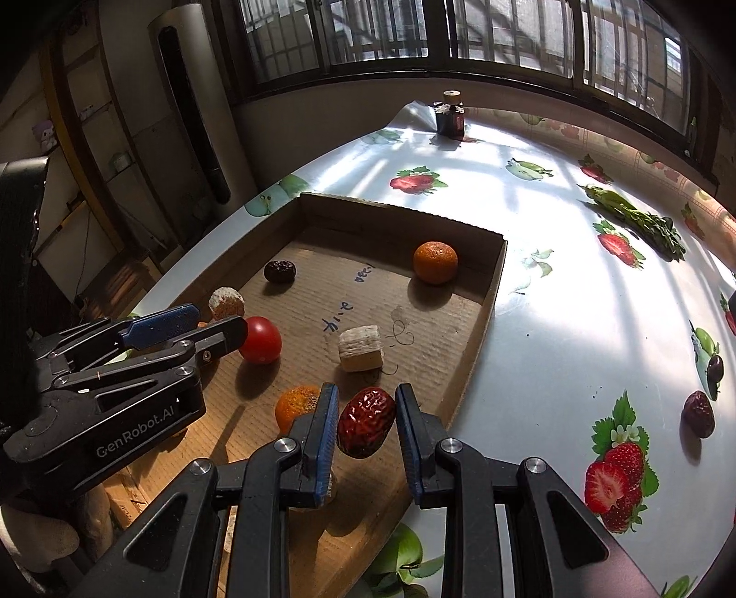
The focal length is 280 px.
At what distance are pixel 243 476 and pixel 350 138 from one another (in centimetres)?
156.1

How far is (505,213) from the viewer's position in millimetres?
264

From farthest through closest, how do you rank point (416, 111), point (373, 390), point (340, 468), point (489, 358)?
point (416, 111) → point (489, 358) → point (340, 468) → point (373, 390)

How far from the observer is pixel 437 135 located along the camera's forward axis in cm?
46.3

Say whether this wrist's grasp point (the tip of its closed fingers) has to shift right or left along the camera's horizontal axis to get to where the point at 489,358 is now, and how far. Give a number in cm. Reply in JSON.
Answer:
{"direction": "right", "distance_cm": 7.9}

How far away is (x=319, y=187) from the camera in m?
0.337

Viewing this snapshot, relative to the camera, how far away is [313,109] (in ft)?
3.966

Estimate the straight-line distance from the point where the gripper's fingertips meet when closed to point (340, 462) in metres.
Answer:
0.044

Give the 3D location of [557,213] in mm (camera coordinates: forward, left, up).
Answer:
(259, -229, 123)

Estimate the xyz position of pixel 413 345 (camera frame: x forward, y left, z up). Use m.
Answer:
(0.178, -0.032, -0.018)

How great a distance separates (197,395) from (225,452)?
0.284ft

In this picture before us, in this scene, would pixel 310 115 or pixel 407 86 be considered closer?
pixel 407 86

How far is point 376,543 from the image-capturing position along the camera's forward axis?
91 mm

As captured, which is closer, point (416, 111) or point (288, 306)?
point (288, 306)

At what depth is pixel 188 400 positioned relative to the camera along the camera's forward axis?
8.1 cm

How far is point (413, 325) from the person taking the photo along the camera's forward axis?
7.39 inches

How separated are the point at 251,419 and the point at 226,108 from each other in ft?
6.285

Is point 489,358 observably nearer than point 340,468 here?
No

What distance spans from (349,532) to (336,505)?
1.7 cm

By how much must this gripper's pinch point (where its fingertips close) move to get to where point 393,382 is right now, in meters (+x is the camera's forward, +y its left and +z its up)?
(0.035, -0.016, -0.002)

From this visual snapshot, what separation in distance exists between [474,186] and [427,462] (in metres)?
0.335

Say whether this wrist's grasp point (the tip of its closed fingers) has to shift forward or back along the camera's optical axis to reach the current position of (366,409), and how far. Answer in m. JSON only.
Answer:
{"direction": "back", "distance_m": 0.023}

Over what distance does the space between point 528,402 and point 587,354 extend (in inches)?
2.56

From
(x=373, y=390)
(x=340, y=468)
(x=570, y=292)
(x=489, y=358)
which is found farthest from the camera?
(x=570, y=292)

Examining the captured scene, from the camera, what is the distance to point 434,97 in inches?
35.88

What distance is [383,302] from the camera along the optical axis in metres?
0.202

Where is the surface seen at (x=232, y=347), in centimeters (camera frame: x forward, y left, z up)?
(14.2, 7.2, -1.6)
